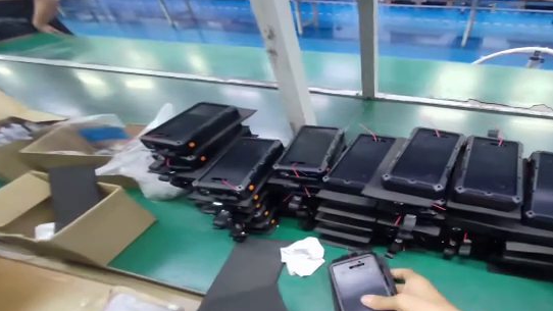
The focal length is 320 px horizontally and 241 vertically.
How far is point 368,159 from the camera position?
19.57 inches

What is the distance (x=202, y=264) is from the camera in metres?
0.576

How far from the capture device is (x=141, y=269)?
612mm

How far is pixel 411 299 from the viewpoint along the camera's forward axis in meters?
0.329

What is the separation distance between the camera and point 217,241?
2.013 feet

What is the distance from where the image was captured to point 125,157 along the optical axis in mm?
680

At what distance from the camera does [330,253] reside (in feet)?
1.711

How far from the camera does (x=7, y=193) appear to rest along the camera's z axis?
2.288 ft

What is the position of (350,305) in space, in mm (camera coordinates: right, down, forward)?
(97, 273, 397)

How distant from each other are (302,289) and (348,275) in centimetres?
9.1

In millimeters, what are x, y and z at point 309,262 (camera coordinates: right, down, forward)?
(52, 236, 510)

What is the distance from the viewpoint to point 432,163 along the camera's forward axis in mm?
406

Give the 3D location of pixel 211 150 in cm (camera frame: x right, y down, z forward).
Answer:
(-10.5, -0.9, 61.4)

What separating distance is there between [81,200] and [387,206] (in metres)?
0.545
